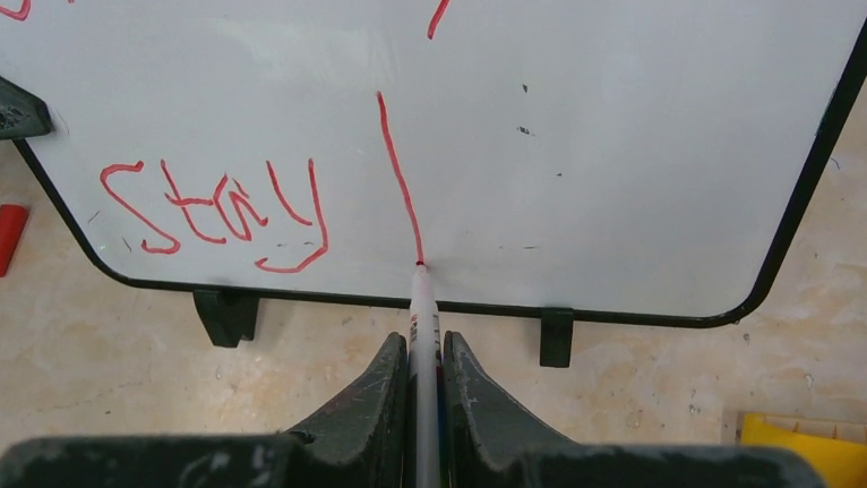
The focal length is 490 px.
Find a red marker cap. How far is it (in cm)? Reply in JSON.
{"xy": [14, 214], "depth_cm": 27.9}
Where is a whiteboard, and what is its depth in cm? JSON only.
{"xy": [600, 123], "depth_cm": 15.3}
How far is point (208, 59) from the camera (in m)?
0.165
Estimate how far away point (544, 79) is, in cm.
14.8
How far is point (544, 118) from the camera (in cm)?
15.5
